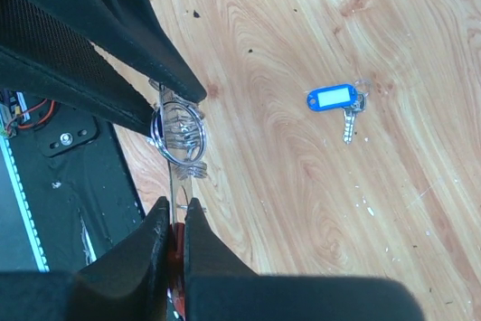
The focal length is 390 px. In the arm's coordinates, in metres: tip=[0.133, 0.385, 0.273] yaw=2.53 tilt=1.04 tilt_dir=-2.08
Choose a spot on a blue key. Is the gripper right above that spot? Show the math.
Blue key: pixel (335, 97)
Spot straight below the gripper: (229, 215)
Error right in the image ≈ 0.107 m
Error up in the image ≈ 0.117 m
Image right, in the arm's axes = (cos(yaw), sin(yaw)) = (cos(2.53), sin(2.53)) = (-0.819, 0.574)
Image up, in the arm's axes = (-sin(yaw), cos(yaw)) = (-0.574, -0.819)
Move = error right * image right + error up * image up = 0.107 * (-0.819, 0.574) + 0.117 * (-0.574, -0.819) = (-0.155, -0.034) m
Target = tip + move = (0.133, 0.385) + (-0.155, -0.034) = (-0.022, 0.351) m
Distance to move = sqrt((-0.155)^2 + (-0.034)^2) = 0.159 m
Lined up (within 0.02 m)? 0.159 >= 0.02, so no
